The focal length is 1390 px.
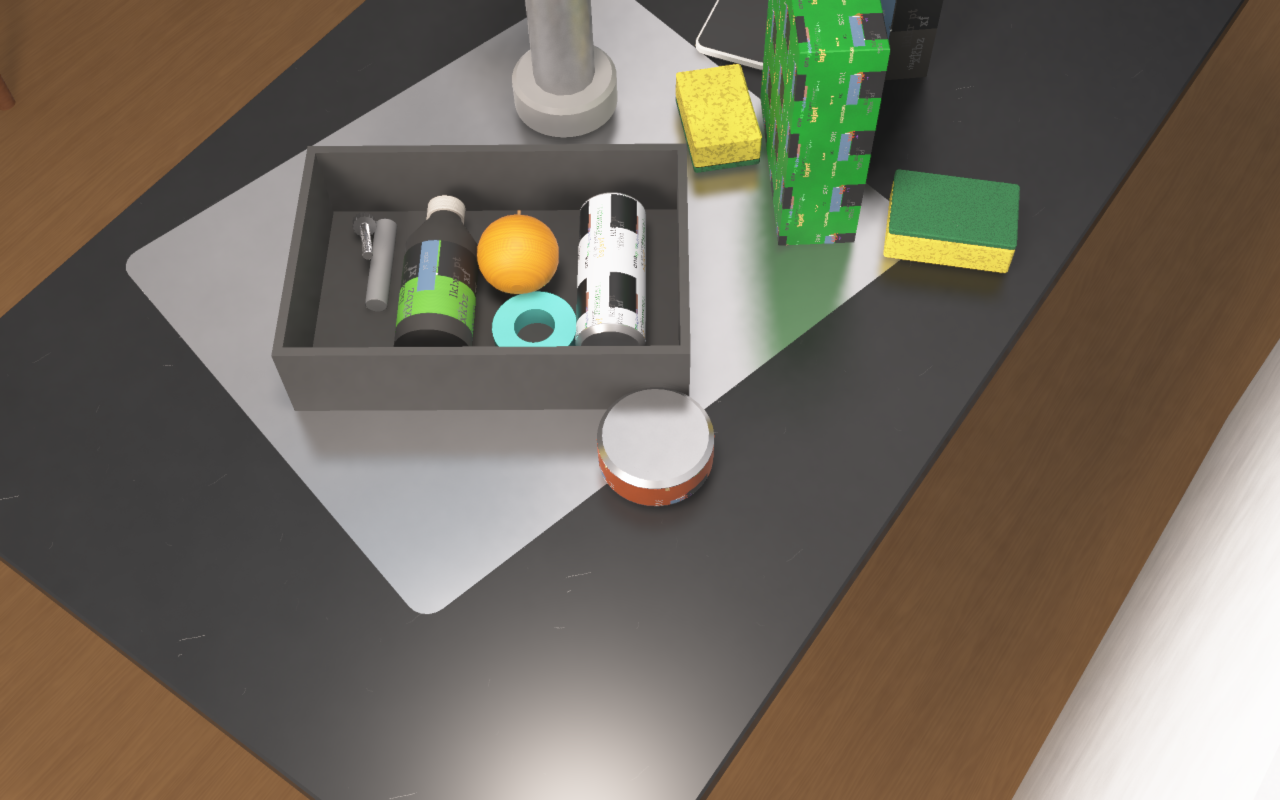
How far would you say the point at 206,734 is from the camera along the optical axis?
1.63 metres

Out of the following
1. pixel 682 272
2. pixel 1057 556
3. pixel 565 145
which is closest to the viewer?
pixel 682 272

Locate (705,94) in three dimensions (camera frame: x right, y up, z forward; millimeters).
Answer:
(56, 259, 1180)

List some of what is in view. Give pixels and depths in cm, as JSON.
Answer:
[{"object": "box", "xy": [821, 113], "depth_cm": 100.7}]

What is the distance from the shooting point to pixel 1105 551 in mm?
1736

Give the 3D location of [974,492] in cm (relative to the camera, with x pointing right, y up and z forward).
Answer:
(42.9, -11.9, 178.3)

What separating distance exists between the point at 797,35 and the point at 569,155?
22.1 cm

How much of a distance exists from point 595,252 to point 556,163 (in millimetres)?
90

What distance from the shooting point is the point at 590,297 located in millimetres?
1047

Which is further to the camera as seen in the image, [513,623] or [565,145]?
[565,145]

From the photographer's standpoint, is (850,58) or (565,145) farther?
(565,145)

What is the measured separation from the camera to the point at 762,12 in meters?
1.27

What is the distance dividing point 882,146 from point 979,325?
0.20 m

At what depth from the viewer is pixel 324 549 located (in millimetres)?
997

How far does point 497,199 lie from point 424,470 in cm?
24.9

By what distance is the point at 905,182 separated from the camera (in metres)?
1.12

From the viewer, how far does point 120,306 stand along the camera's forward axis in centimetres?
111.5

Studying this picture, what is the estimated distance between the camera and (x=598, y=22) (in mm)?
1277
